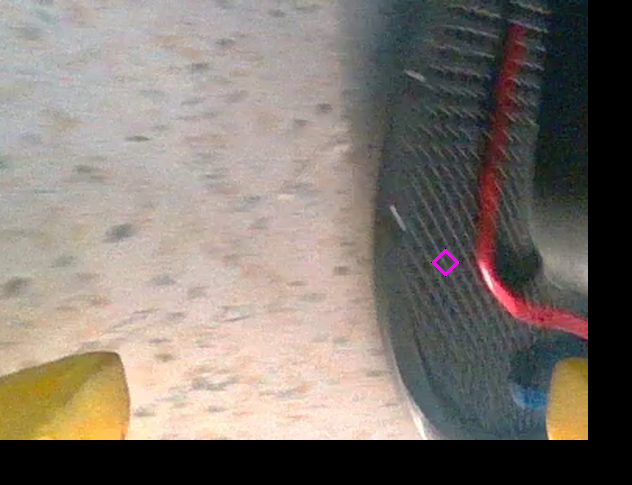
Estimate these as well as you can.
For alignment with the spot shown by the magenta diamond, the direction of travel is right.
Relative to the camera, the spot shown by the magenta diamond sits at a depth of 15.0 cm.
